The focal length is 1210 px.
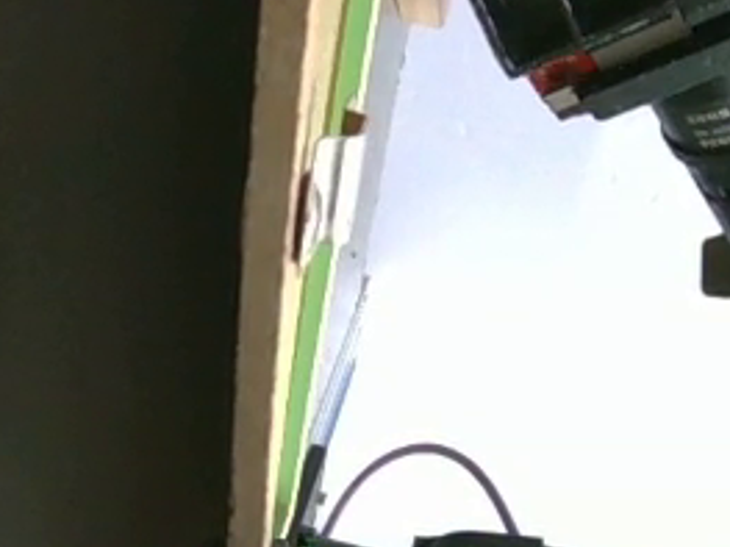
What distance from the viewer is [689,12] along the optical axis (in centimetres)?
35.5

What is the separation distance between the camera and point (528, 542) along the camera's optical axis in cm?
65.7

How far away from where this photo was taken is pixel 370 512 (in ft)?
3.353

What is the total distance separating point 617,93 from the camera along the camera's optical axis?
1.219 feet

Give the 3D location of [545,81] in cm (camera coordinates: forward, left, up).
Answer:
(38.1, -5.4, 5.7)

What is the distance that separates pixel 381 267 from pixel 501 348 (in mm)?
112

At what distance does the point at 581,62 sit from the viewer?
374 millimetres

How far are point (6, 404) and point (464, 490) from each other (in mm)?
871

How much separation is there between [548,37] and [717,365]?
59.3 centimetres

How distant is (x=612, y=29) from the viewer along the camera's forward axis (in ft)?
1.198

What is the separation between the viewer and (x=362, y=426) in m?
0.991

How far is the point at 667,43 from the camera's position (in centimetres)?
36.3

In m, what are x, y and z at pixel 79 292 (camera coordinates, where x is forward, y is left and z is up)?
(0.166, 0.040, -0.003)

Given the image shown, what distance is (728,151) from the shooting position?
1.275ft

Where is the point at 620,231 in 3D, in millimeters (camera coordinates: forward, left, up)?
(878, -178, 27)

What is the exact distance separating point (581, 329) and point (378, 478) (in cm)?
21.7
